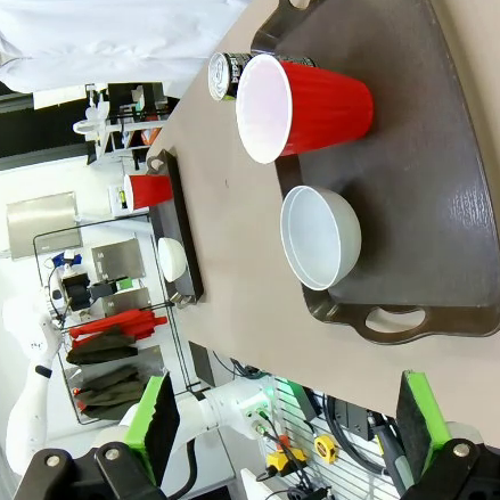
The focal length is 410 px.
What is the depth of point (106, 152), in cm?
388.8
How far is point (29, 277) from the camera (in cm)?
408.6
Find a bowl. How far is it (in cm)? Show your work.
Location: (318, 223)
Endpoints: (321, 188), (321, 289)
Size in pixels = 289 - 188 = 101 px
True size ≈ 10.7 cm
Depth = focal length * true size / size in pixels = 410 * 10.7 / 101 = 43.4 cm
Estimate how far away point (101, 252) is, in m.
4.484
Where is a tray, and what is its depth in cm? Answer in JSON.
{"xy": [412, 179], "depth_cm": 36.3}
